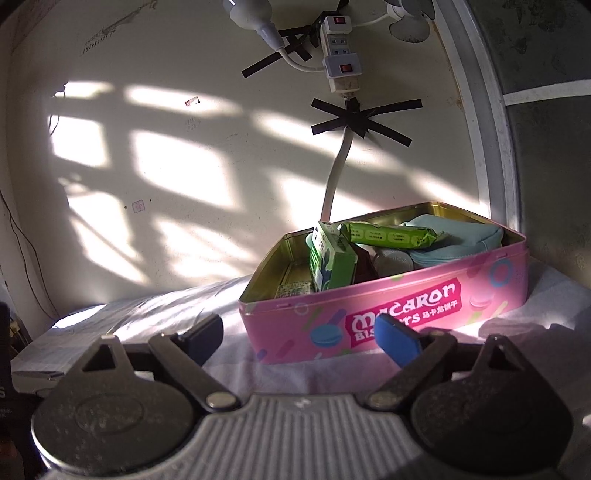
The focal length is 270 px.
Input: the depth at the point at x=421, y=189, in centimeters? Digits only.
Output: 51.9
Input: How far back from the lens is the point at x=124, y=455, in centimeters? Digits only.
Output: 3.3
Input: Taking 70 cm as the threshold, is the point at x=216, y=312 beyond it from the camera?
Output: no
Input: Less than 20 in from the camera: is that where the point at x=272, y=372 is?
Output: yes
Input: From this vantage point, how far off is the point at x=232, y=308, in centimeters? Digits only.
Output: 42.0
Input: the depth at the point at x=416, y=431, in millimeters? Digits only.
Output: 44
